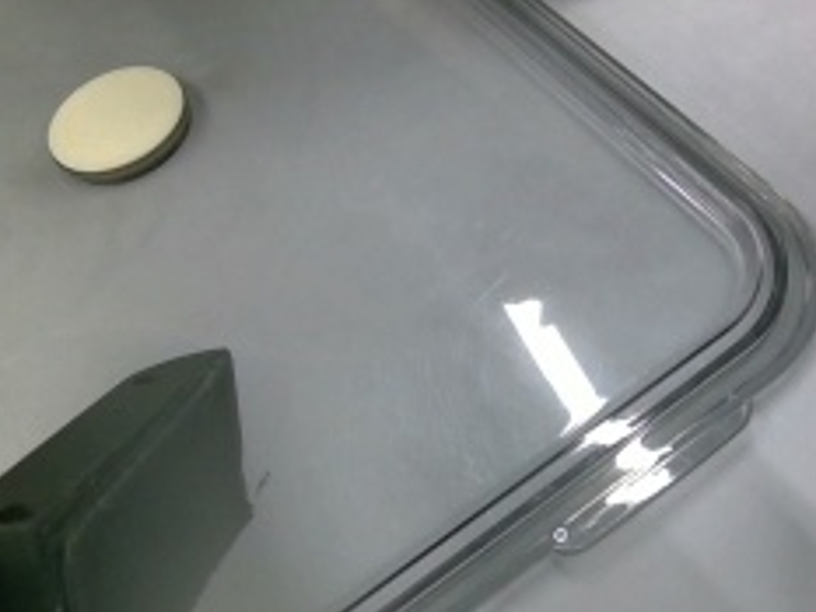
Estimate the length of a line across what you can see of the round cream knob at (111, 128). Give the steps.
Real size ≈ 3.6 cm
Edge pixels: (52, 148), (191, 101)
Size in the image = √((191 - 52)² + (148 - 101)²) = 147 px
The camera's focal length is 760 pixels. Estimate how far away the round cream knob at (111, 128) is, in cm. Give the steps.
Distance from the camera = focal length · real size / size in the image = 760 · 3.6 / 147 = 18.6 cm
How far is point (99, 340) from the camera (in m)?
0.161
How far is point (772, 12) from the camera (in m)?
0.184
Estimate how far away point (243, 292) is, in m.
0.163
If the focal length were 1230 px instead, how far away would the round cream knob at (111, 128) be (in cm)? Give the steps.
Distance from the camera = focal length · real size / size in the image = 1230 · 3.6 / 147 = 30.1 cm
